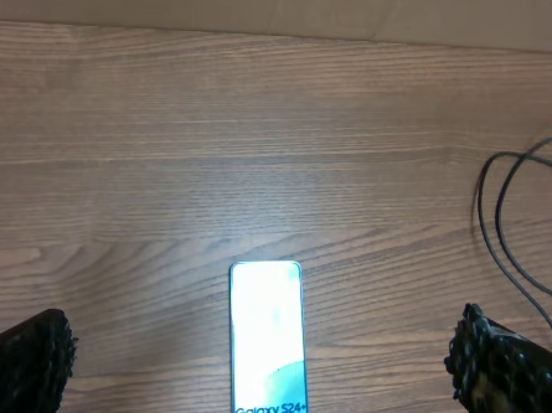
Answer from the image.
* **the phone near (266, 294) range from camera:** 0.421 m
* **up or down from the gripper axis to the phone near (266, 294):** down
